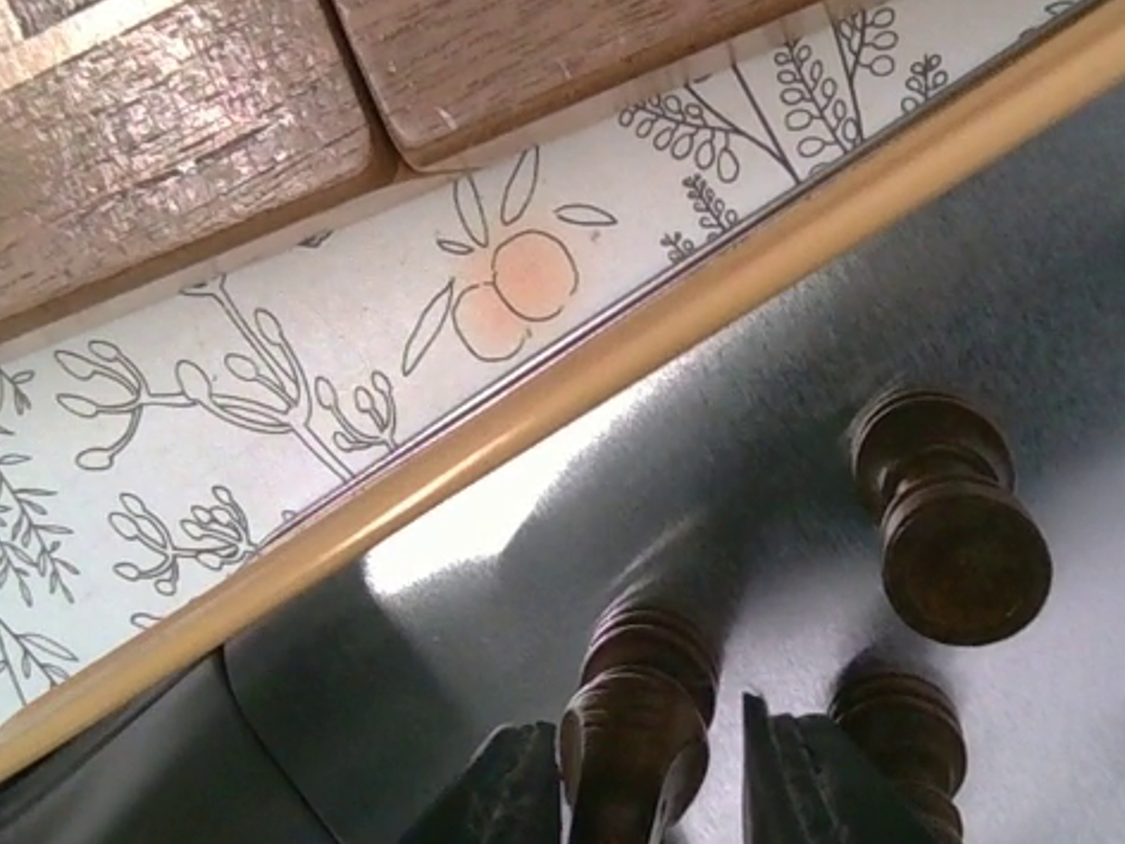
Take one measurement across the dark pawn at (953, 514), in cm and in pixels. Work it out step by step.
Actual span ≈ 1.1 cm
Edges: (882, 534), (1013, 498)
Apparent span = √((1013 − 882)² + (534 − 498)²) = 136 px
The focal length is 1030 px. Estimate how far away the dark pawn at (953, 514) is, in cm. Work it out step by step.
Distance from the camera = focal length × actual span / apparent span = 1030 × 1.1 / 136 = 8.3 cm
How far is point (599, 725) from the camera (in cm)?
10.0
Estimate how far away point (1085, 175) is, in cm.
10.5
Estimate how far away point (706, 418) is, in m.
0.12
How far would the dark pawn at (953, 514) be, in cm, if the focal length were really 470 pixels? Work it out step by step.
Distance from the camera = focal length × actual span / apparent span = 470 × 1.1 / 136 = 3.8 cm
